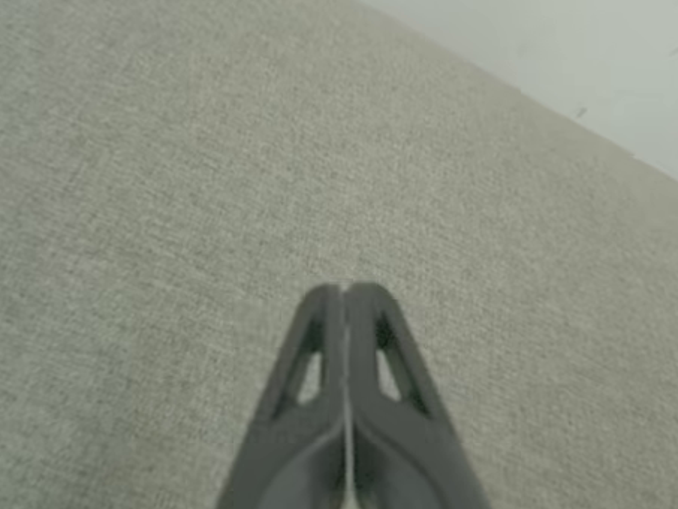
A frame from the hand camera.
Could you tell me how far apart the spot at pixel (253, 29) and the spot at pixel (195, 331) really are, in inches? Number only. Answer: 6.1
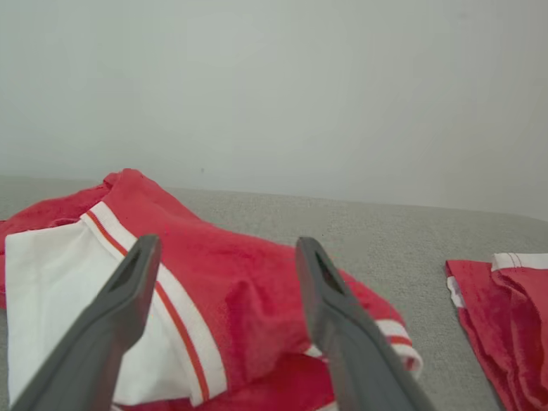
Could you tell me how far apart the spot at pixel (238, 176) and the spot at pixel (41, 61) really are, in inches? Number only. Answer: 16.3
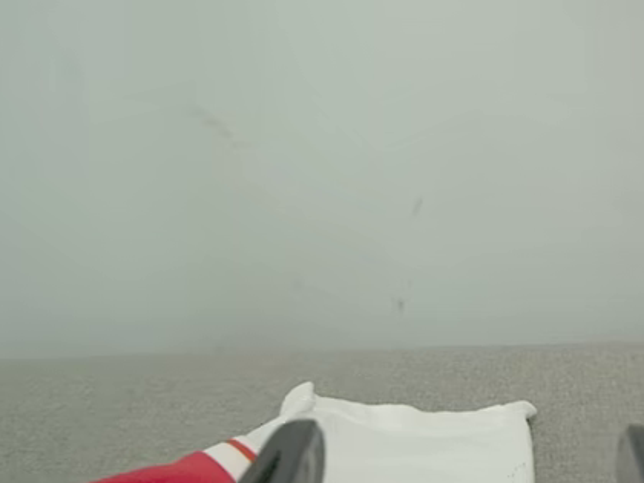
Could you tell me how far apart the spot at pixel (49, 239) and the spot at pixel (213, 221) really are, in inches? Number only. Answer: 6.3
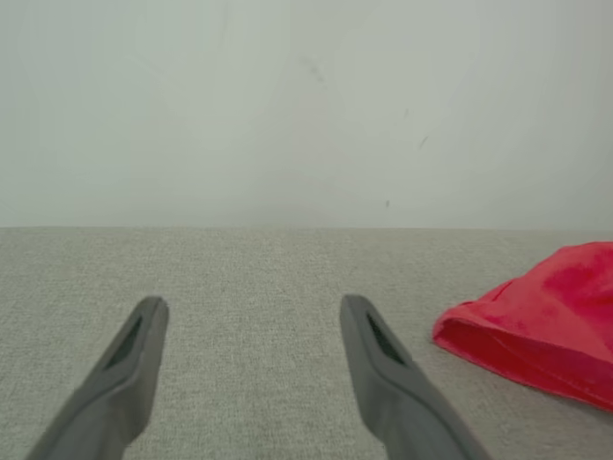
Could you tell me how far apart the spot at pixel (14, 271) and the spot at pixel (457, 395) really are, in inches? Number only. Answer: 10.5
